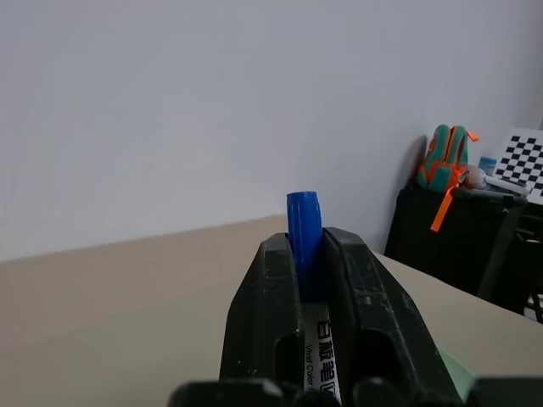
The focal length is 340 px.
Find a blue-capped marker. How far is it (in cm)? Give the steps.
Location: (302, 203)
Edge pixels: (303, 191), (308, 300)
Apparent size = sqrt((308 - 303)**2 + (300 - 191)**2) = 109 px
Real size ~ 3.1 cm
Distance = focal length * real size / apparent size = 340 * 3.1 / 109 = 9.7 cm
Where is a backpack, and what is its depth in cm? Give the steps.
Location: (442, 170)
Edge pixels: (420, 167), (459, 183)
Apparent size = sqrt((459 - 420)**2 + (183 - 167)**2) = 42 px
Real size ~ 14.3 cm
Distance = focal length * real size / apparent size = 340 * 14.3 / 42 = 115.8 cm
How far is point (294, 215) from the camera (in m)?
0.096
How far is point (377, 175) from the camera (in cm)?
105.4
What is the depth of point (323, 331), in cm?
9.0
